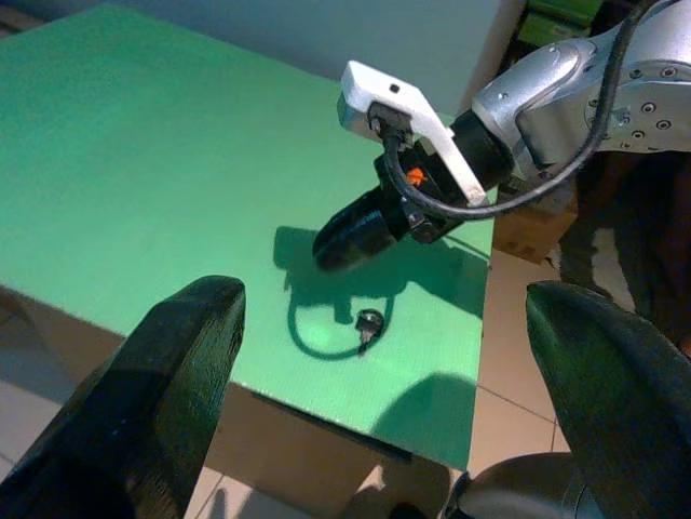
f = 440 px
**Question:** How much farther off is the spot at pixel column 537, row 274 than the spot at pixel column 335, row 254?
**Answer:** 84.9 centimetres

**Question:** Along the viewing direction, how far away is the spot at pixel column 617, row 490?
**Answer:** 7.0 centimetres

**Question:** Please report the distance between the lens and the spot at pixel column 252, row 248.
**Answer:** 37.2 centimetres

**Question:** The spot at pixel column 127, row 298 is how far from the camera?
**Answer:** 31.7 centimetres

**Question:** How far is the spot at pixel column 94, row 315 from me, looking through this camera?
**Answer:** 30.4 centimetres

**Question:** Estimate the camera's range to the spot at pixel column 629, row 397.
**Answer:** 6.7 centimetres

